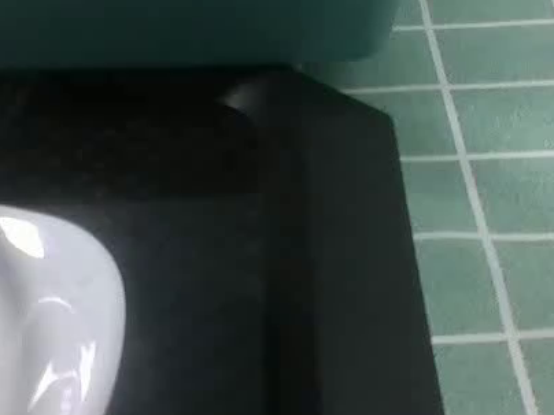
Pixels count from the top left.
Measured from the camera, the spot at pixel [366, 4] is 0.380 meters away.
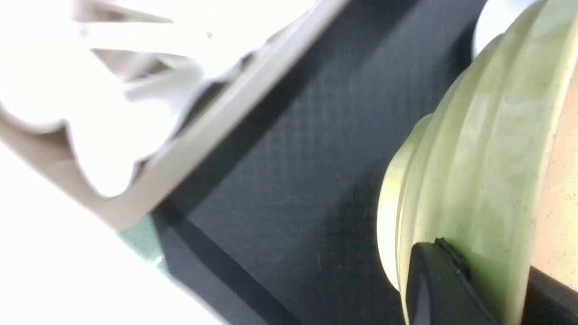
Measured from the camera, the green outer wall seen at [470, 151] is 0.104 meters away.
